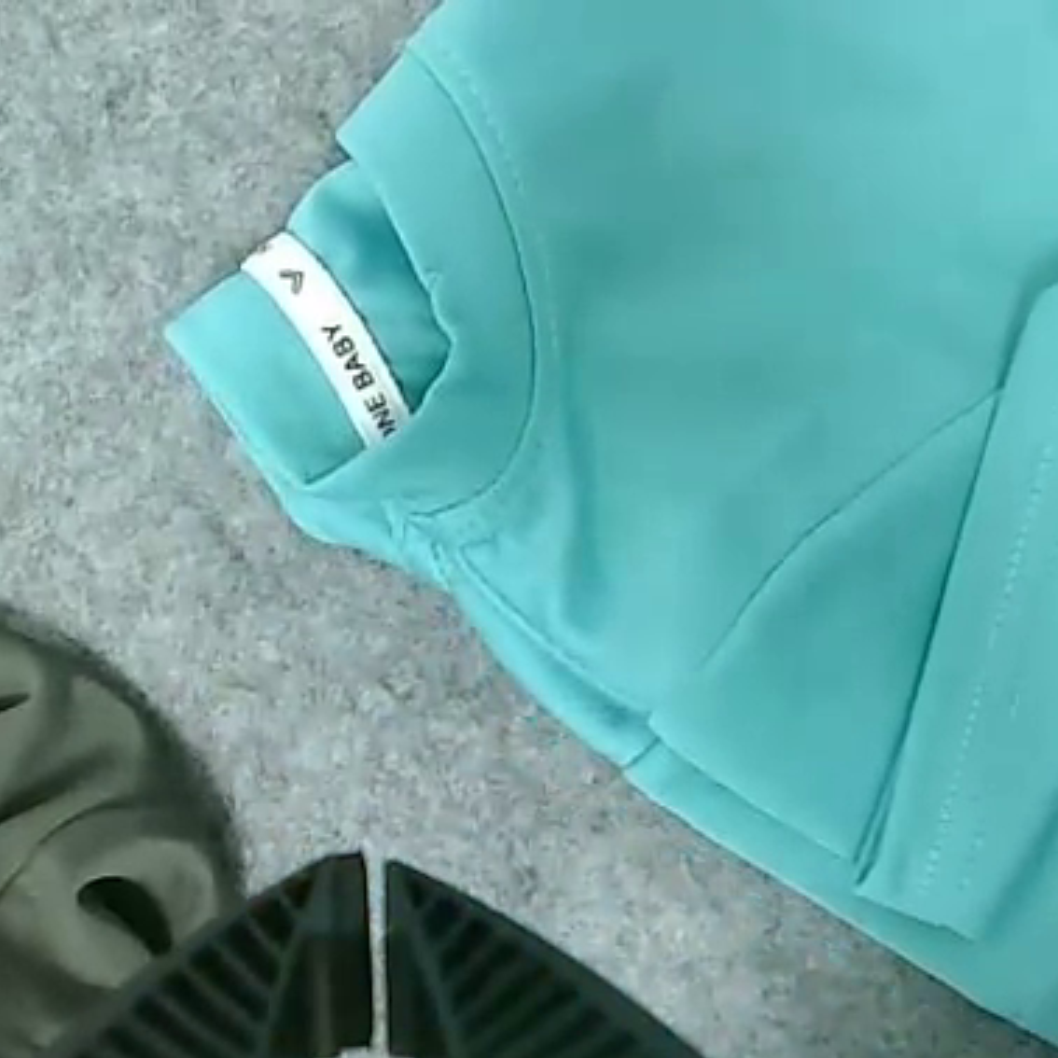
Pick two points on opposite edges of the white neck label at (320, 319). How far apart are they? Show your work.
Physical size ≈ 3.9 cm
Edge pixels: (266, 242), (396, 427)
Size in pixels = √((396 − 266)² + (427 − 242)²) = 226 px
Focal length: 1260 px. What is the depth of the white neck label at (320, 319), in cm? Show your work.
Distance = focal length × physical size ÷ size in pixels = 1260 × 3.9 ÷ 226 = 21.7 cm
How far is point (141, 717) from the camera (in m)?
0.260
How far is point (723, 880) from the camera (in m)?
0.241
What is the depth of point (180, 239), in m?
0.254
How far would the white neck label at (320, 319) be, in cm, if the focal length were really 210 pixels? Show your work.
Distance = focal length × physical size ÷ size in pixels = 210 × 3.9 ÷ 226 = 3.6 cm
